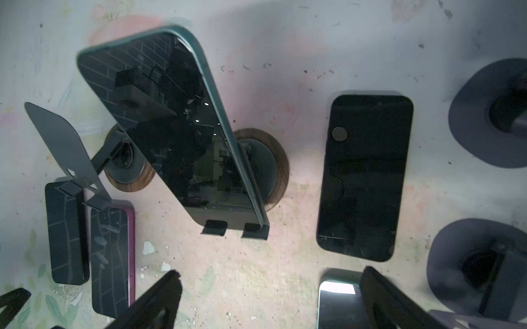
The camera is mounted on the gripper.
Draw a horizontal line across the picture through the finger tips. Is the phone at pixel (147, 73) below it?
no

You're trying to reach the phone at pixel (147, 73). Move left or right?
left

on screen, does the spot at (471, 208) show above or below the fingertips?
above

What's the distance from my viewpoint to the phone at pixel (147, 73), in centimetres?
9.1 cm

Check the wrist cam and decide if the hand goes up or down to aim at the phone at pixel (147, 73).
up

